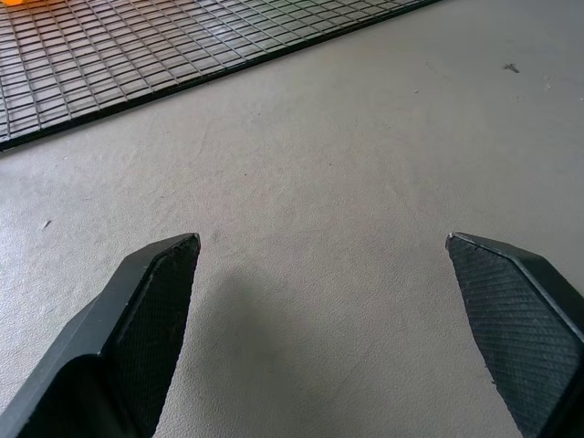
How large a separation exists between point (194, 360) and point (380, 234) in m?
0.068

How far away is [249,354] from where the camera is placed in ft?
0.310

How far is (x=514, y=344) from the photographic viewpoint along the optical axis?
72 mm

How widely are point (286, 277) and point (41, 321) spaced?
0.070 metres

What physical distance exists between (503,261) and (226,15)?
22.3 centimetres

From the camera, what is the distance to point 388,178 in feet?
0.448

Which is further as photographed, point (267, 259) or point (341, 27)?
point (341, 27)

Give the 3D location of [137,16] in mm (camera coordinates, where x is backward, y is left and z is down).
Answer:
(-229, 100, -131)

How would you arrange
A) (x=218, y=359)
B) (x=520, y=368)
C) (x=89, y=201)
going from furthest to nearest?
1. (x=89, y=201)
2. (x=218, y=359)
3. (x=520, y=368)

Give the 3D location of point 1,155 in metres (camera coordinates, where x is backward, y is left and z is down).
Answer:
(-0.146, 0.120, -0.027)

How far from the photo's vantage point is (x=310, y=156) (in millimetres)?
145

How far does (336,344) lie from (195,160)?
90mm

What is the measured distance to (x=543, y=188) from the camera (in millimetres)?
131

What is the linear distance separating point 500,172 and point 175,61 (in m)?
0.164

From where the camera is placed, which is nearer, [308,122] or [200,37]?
[308,122]

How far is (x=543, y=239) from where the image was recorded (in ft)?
0.381

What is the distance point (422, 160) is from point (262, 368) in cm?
10.0

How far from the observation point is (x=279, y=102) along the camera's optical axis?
16.9 centimetres

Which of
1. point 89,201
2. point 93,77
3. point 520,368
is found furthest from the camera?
point 93,77

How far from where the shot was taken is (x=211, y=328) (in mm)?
99

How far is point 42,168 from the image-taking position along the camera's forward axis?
141mm

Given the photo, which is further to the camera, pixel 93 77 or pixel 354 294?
pixel 93 77

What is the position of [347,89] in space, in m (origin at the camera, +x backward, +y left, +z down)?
(-0.176, -0.027, -0.064)
